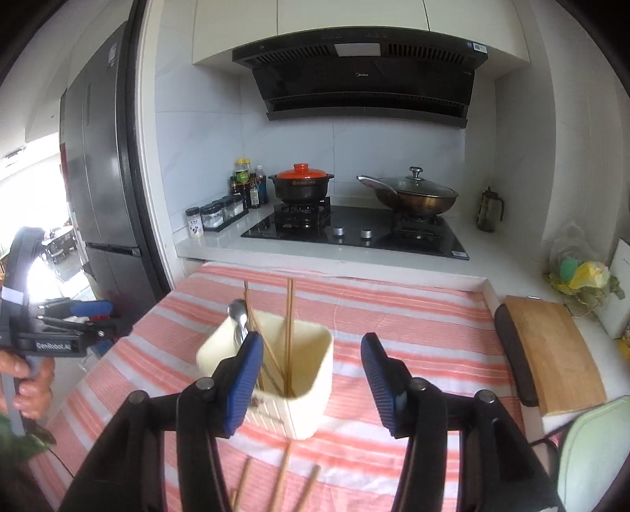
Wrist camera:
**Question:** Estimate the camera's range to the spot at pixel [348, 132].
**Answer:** It's roughly 97.4 cm from the lens.

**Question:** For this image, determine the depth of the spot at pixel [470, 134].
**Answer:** Roughly 78.9 cm from the viewpoint.

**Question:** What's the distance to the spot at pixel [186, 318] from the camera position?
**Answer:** I'd say 52.6 cm.

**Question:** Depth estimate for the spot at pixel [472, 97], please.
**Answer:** The depth is 69.1 cm.

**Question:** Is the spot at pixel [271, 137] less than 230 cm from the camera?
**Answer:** Yes.

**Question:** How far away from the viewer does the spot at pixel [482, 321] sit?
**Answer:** It's 47.0 cm away.

